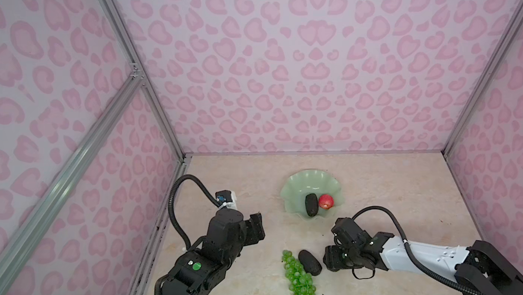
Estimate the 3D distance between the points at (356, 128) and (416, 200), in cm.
37.3
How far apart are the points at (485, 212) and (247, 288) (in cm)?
90.0
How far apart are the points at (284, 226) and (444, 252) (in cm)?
58.6
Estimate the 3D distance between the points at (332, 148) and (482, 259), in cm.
81.7
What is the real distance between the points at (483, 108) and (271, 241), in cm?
91.5
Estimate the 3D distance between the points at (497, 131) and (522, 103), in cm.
12.9
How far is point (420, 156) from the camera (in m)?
1.22
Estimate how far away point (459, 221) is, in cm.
102.0
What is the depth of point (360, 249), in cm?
69.2
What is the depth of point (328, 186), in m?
1.08
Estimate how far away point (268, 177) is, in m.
1.15
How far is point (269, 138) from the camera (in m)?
1.21
